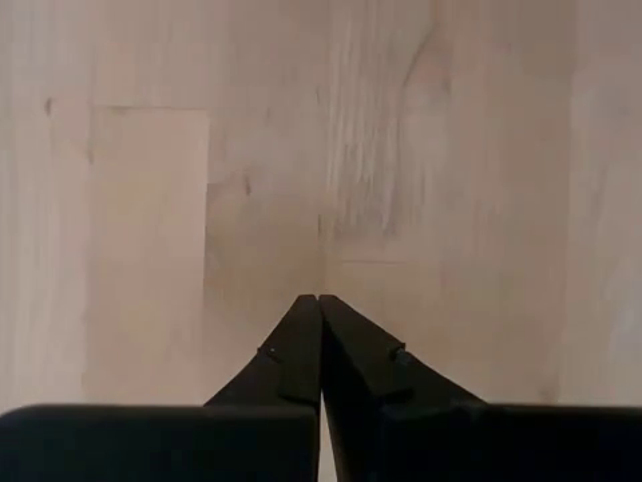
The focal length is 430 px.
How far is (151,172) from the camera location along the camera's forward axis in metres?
0.167

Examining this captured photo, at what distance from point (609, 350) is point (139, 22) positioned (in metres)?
0.226

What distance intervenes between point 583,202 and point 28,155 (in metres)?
0.221

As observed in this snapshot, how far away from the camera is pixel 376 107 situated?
17.3 centimetres

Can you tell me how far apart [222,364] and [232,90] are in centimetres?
10.9

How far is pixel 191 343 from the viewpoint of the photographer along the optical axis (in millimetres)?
169

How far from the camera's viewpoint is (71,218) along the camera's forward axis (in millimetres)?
165

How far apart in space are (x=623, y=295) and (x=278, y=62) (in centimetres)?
16.3

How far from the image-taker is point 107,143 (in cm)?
16.6

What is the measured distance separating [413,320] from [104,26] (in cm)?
17.0

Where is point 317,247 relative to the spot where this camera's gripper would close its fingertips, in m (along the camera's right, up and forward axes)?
(-0.002, 0.018, 0.062)

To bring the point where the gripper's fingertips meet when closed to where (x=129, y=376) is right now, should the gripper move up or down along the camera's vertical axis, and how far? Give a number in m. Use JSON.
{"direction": "down", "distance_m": 0.035}

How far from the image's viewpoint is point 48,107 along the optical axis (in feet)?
0.540

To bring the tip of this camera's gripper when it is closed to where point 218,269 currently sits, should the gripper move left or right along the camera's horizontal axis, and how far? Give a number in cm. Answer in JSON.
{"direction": "left", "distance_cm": 4.1}

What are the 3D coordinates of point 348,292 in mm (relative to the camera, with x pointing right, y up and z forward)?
(10, -20, 172)

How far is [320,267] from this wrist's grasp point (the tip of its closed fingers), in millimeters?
63

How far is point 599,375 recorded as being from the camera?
0.584 feet

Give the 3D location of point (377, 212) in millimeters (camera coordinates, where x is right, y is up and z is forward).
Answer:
(22, 11, 173)

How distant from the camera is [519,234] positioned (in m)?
0.176

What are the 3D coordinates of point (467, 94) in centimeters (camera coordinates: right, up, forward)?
(5.6, 5.7, 17.4)

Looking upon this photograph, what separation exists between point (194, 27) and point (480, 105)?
4.59 inches

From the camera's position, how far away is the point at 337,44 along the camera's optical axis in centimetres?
17.2
